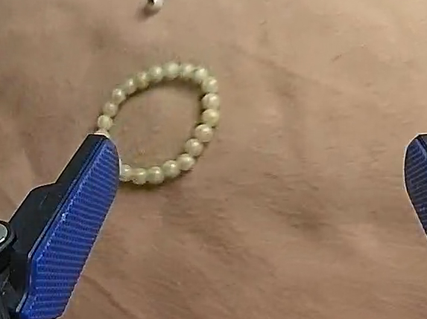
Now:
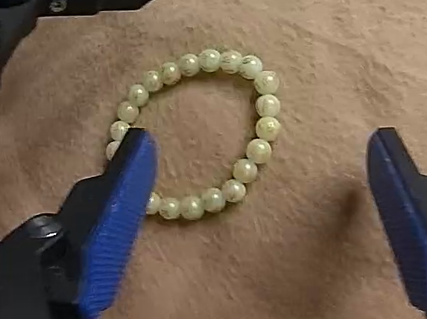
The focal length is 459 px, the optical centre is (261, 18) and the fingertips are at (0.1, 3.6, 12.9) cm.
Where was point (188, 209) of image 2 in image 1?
[153, 176]
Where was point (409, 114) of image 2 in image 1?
[311, 107]
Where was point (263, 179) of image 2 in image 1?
[206, 153]
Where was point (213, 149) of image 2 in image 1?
[171, 133]
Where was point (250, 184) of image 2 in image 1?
[197, 157]
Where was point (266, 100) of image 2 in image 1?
[209, 98]
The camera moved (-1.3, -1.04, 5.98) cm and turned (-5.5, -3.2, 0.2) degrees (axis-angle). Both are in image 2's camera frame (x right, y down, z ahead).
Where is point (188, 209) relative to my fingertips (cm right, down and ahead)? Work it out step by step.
Same point in image 1: (153, 176)
Lens distortion: large, but it mostly cancels out here
With the camera's turn undone = (153, 176) rotated by (5.5, 3.2, -0.2) degrees = (183, 127)
Disparity in y = 127 − 209 = -82 px
Pixels from centre = 127 − 18 = 109 px
Depth = (focal length × move down − pixels from centre × move ahead) / disparity = (459 × (-1.04) − 109 × 5.98) / (-82) = (-477.36 − 651.82) / (-82) = -1129.18 / (-82) = 13.8 cm
Right of the camera ≈ -2.4 cm
Down from the camera ≈ 6.2 cm
Offset = (right, down, depth) − fingertips = (-2.4, 6.2, 13.8) − (0.1, 3.6, 12.9) = (-2.5, 2.6, 0.9) cm
Between the fingers? no
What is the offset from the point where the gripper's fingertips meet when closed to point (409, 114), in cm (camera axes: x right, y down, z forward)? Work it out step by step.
Same point in image 1: (311, 107)
Lens distortion: too large to triangulate
Depth ≈ 13.6 cm
Right of the camera ≈ 4.6 cm
Down from the camera ≈ 3.0 cm
Offset = (right, down, depth) − fingertips = (4.6, 3.0, 13.6) − (0.1, 3.6, 12.9) = (4.5, -0.6, 0.7) cm
Between the fingers? maybe
